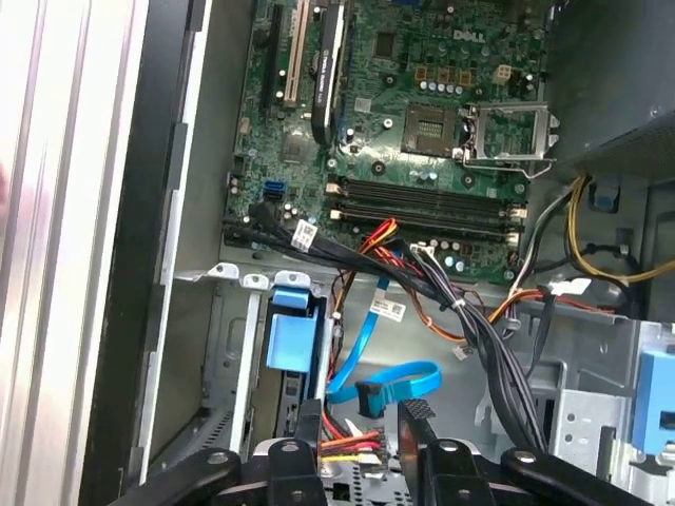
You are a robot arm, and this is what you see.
1. Give me the depth of the surface at (312, 481).
3.7 in
2. If I'm looking through this camera, how far away is the surface at (604, 143)?
10.3 in
3. Estimate depth: the surface at (240, 89).
13.7 in
4. The surface at (24, 25) or the surface at (406, 491), which one's closer?
The surface at (406, 491)
5. What's the distance to the surface at (407, 101) from the camera position?
13.7 in
6. What's the depth of the surface at (299, 19) in this frame?
13.3 in
